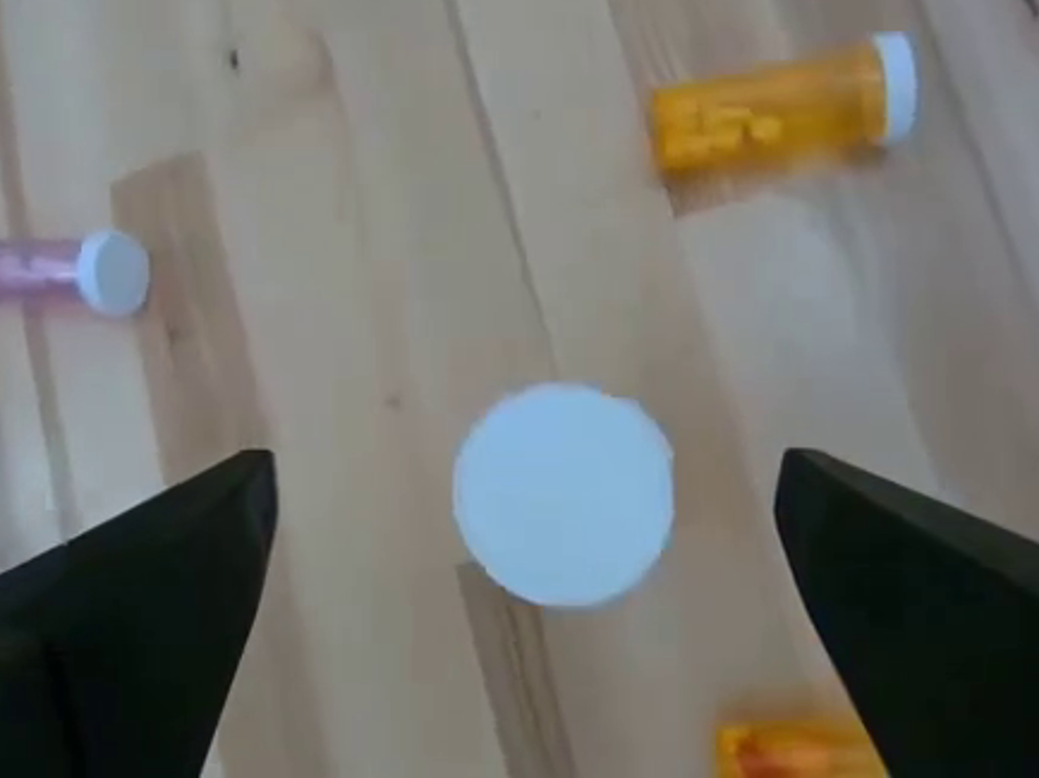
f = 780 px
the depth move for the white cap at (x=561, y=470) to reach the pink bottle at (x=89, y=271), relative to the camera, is farther
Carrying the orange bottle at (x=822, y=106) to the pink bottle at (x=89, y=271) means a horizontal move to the left in the frame.
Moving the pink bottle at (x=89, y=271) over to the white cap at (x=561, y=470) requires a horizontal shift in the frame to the right.
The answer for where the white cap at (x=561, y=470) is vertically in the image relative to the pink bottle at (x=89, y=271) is down.
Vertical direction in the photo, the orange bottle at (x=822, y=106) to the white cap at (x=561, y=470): down.
